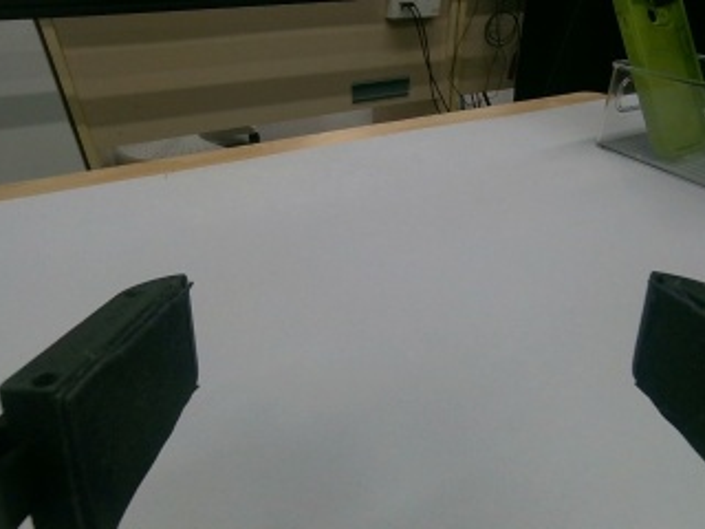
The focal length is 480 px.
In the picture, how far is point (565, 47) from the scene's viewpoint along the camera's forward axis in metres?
1.301

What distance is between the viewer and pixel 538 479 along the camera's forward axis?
166 millimetres

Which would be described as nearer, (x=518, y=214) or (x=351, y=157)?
(x=518, y=214)

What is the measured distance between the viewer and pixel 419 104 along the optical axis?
1671mm

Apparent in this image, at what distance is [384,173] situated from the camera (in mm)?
398

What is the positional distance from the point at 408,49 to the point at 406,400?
1554mm

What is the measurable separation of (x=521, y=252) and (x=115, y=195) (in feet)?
0.988

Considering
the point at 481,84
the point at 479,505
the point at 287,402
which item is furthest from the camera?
the point at 481,84

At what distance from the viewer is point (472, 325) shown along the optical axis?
235mm

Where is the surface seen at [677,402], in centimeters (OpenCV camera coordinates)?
(6.0, 2.5, 8.6)

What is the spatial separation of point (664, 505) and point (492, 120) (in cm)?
43.3

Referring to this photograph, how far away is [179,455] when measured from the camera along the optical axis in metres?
0.178

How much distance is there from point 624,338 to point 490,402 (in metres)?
0.081

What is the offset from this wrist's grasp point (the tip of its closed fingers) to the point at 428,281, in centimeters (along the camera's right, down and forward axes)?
(3.1, 0.2, 15.5)

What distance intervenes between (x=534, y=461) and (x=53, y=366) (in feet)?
0.532

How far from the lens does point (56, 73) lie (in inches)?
46.62

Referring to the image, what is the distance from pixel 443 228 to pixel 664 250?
0.135 m

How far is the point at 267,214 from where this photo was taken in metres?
0.340

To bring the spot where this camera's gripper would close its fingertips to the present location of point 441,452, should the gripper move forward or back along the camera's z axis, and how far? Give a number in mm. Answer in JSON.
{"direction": "forward", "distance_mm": 63}

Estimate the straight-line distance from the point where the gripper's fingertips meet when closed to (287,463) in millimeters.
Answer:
96

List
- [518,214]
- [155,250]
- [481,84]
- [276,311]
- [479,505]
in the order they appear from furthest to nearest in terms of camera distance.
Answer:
[481,84] → [518,214] → [155,250] → [276,311] → [479,505]

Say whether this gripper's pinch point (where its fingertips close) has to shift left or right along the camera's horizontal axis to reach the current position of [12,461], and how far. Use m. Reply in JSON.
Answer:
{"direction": "left", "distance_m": 0.051}

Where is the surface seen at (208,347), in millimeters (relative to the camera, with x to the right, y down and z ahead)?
(-68, 39, 227)

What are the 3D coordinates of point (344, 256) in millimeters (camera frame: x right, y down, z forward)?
(-5, -5, 291)

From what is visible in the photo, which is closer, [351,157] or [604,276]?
[604,276]

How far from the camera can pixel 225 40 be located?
51.91 inches

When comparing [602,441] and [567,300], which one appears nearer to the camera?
[602,441]
